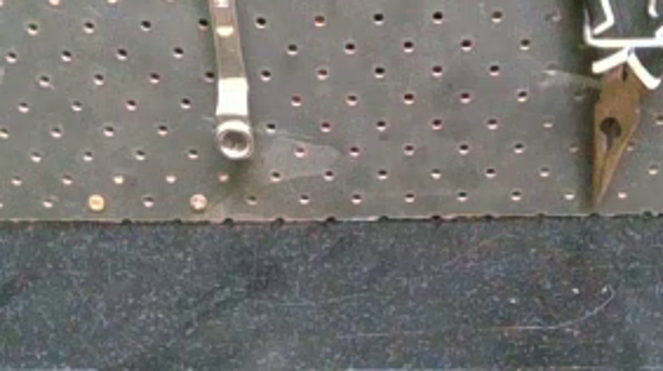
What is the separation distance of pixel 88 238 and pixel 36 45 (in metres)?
0.098

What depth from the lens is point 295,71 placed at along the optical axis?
34.5 cm

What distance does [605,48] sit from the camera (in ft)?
1.001

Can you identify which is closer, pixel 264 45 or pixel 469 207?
pixel 264 45

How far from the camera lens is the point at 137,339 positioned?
12.72 inches

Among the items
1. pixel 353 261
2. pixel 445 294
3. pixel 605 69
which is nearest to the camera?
pixel 605 69

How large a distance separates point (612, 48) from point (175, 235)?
22.2 cm

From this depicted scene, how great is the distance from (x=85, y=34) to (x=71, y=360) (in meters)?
0.141

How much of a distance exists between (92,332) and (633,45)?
251mm

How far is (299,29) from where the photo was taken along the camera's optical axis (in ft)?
1.096

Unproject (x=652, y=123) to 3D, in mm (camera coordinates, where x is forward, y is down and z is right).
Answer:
(347, -29, 149)

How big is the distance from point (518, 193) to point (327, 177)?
93 mm

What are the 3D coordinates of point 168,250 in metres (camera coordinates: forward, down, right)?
(0.373, 0.031, -0.079)

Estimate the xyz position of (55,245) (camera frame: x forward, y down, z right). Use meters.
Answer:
(0.379, 0.029, -0.135)

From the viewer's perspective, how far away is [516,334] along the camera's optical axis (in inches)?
12.31

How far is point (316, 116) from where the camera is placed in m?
0.355

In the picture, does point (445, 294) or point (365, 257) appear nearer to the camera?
point (445, 294)

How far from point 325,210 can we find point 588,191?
129mm

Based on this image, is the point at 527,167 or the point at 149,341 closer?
the point at 149,341

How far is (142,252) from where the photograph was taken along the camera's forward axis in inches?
14.65

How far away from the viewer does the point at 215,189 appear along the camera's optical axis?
1.240ft

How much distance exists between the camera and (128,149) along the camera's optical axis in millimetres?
370

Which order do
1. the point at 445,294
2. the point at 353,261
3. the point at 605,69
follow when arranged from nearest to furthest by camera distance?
the point at 605,69, the point at 445,294, the point at 353,261
